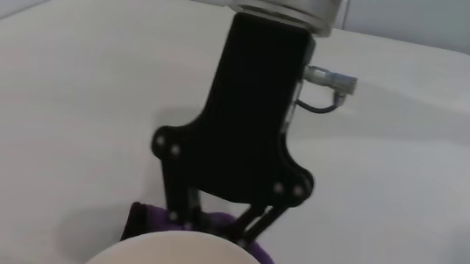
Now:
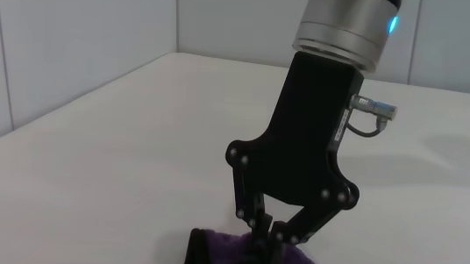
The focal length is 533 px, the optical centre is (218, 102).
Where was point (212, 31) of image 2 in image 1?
out of view
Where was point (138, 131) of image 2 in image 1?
[54, 67]
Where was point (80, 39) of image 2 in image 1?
out of view
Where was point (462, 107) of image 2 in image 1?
[394, 55]
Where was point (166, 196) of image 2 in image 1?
[83, 139]
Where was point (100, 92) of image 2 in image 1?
[11, 22]
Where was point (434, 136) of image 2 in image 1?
[367, 83]
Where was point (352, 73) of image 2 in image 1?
moved
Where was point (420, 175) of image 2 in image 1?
[352, 122]
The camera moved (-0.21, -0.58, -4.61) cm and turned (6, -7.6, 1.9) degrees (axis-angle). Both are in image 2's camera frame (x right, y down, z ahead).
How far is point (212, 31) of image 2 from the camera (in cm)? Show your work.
Match in image 1: out of view, so can't triangulate
Estimated depth ≈ 93.1 cm
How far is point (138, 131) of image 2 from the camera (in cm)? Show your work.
Match in image 1: (54, 67)
Lens distortion: small
Corrected for the turn = (54, 67) rotated by (-6, 7.6, -1.9) degrees = (129, 127)
Shift in x = 129 − 138 = -9 px, too small to triangulate
Estimated depth ≈ 63.7 cm
